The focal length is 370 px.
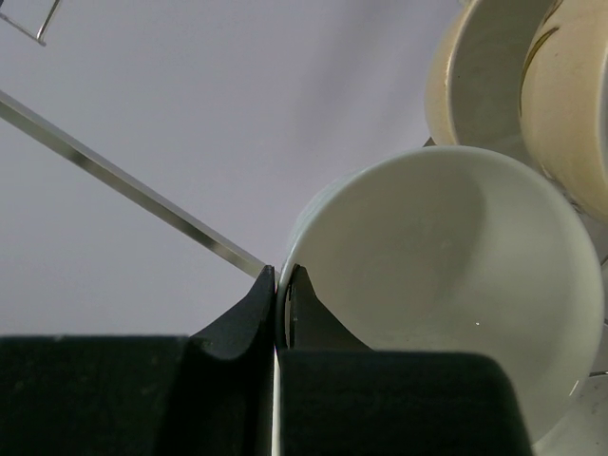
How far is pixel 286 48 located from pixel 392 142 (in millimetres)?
154

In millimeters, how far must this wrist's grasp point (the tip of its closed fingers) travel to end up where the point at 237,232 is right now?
308

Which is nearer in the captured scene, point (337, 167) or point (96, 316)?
point (337, 167)

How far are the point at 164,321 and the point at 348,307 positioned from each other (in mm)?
388

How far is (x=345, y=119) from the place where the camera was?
1.342 feet

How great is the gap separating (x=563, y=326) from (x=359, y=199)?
0.094 meters

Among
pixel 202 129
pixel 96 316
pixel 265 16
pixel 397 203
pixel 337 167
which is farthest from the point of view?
pixel 96 316

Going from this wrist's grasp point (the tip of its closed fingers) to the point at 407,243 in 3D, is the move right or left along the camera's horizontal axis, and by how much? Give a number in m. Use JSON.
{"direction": "right", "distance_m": 0.052}

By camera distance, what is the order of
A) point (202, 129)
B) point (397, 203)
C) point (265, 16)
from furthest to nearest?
1. point (202, 129)
2. point (265, 16)
3. point (397, 203)

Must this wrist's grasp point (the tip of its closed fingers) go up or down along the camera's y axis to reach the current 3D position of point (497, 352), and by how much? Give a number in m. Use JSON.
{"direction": "down", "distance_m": 0.035}

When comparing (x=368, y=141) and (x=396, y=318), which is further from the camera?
(x=368, y=141)

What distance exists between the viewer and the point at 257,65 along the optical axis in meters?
0.378

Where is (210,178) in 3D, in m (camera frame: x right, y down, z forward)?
(-0.104, -0.059, 0.418)

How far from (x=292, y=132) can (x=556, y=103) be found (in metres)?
0.313

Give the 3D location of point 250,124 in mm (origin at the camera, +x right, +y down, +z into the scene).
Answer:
(-56, -114, 401)

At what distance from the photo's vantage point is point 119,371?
3.3 centimetres

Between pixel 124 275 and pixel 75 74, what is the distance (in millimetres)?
228

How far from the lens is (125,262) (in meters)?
0.446

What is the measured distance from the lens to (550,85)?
0.393 ft

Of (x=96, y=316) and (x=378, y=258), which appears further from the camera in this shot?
(x=96, y=316)

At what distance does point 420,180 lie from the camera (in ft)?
0.465

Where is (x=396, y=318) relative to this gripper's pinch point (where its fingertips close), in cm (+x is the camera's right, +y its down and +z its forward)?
(5.0, 2.4, 2.4)

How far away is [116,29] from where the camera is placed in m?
0.350

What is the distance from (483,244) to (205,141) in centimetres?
32.0

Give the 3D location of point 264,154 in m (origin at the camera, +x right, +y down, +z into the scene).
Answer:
(-0.042, -0.085, 0.415)

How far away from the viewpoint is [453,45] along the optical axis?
0.167m

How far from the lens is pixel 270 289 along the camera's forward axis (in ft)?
0.380
